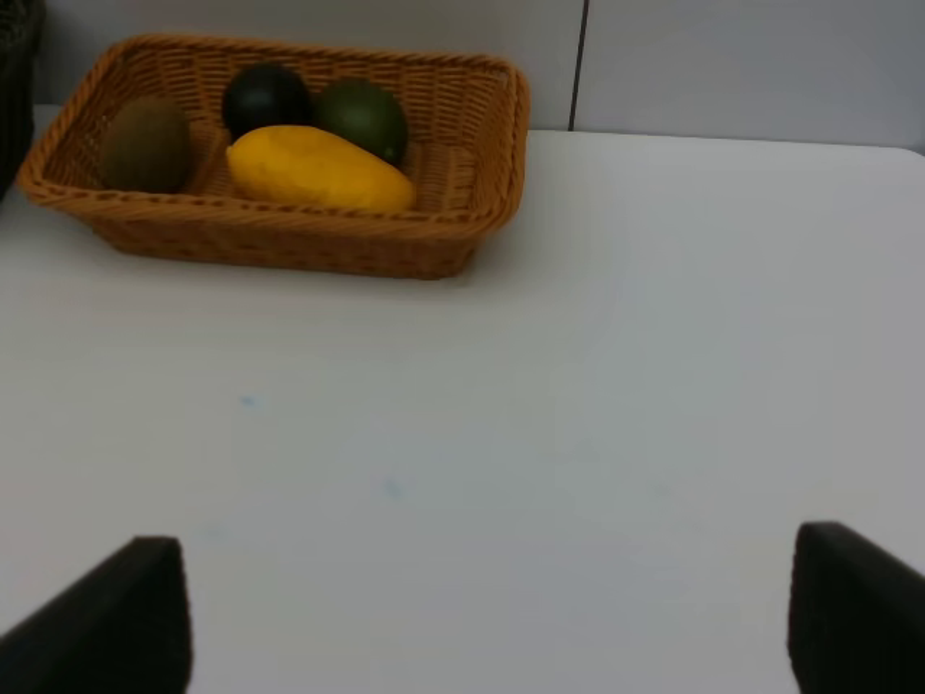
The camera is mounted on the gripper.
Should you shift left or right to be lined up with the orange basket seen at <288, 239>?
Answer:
I'm going with left.
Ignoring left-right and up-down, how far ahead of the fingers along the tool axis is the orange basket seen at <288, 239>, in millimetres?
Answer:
About 419 millimetres.
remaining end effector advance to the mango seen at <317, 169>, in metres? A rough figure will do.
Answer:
Roughly 0.44 metres.
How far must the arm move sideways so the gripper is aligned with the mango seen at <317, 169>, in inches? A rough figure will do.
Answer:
It comes to 3 inches to the left.
